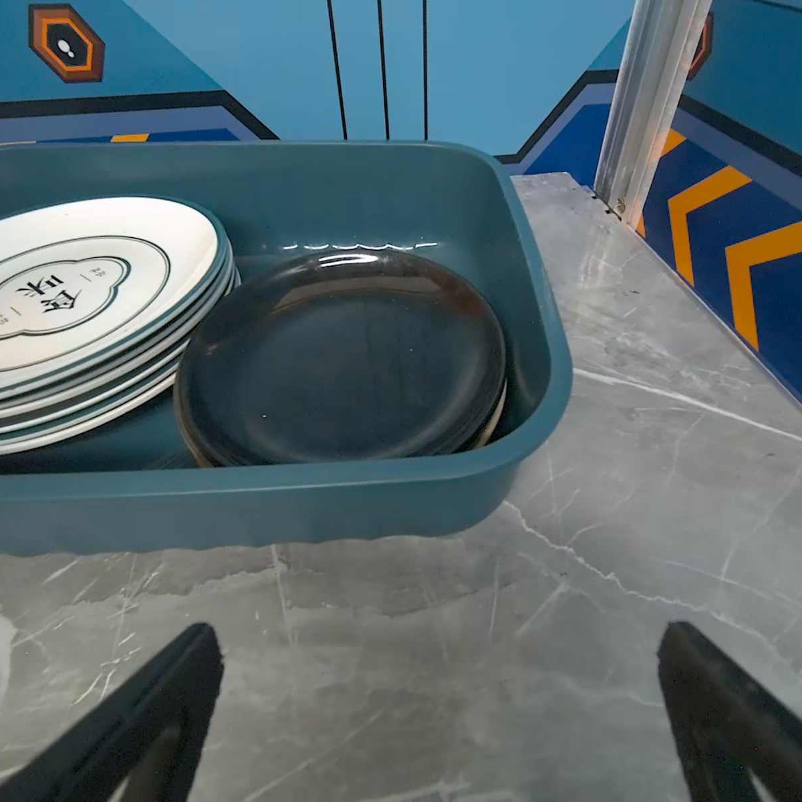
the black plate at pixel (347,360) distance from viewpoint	231 mm
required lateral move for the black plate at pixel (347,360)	left
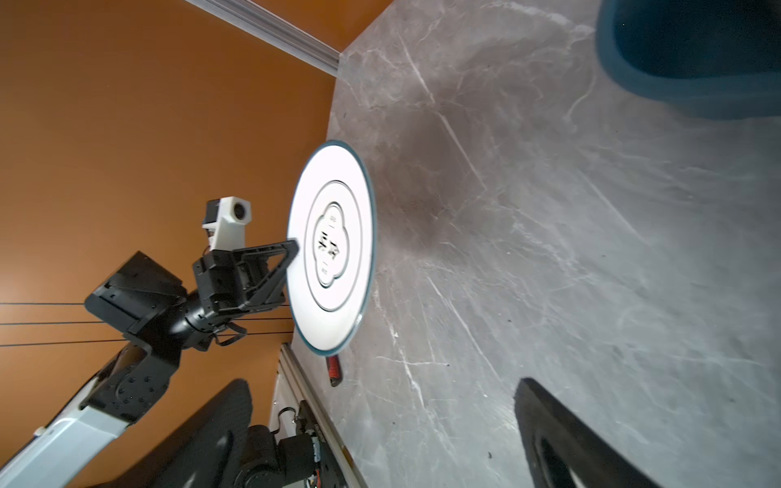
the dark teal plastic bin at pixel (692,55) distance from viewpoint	159 mm
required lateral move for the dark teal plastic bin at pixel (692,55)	right
